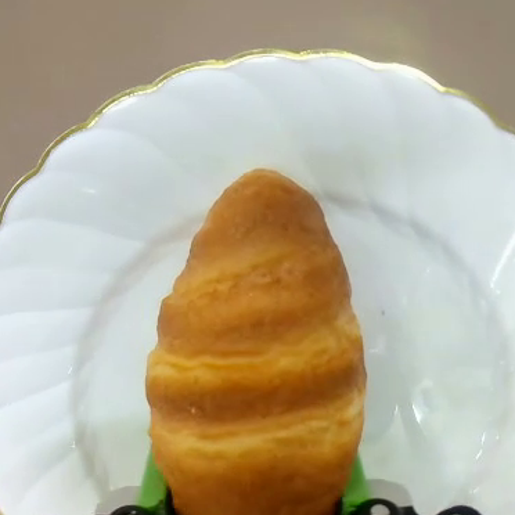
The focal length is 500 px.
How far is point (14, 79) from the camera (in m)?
0.132
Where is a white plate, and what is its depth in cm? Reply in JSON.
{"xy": [481, 295], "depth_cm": 13.6}
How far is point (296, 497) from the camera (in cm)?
11.3
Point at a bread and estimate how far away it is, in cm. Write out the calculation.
Pixel: (255, 370)
Edge pixels: (148, 396), (363, 396)
Span in pixels = 363 - 148 = 215 px
Actual span ≈ 5.3 cm
Distance from the camera = focal length · actual span / span in pixels = 500 · 5.3 / 215 = 12.3 cm
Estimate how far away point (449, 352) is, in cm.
14.4
